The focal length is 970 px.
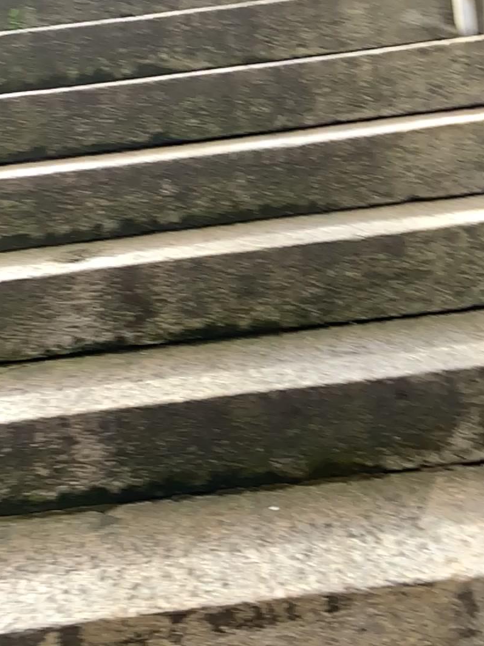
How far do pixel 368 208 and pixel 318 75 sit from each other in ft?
1.62

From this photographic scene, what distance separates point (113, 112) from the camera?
2.32 meters

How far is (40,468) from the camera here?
1.54 m

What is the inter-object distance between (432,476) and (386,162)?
817 mm

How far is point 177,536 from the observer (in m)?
1.43

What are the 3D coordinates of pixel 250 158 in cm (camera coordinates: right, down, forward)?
(2, -36, 209)

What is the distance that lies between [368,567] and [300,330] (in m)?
0.59

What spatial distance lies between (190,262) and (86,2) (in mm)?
1326

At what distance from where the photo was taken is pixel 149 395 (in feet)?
5.07

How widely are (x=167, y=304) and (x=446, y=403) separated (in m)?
0.54

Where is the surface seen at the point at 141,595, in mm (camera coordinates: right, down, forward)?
(-133, 355, 1288)

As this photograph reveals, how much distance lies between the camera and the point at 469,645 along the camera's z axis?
1323mm

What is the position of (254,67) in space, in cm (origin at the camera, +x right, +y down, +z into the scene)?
(3, -64, 240)

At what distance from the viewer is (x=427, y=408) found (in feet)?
5.19

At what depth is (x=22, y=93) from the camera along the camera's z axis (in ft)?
7.82

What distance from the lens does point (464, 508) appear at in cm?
144

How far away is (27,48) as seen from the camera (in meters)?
2.58
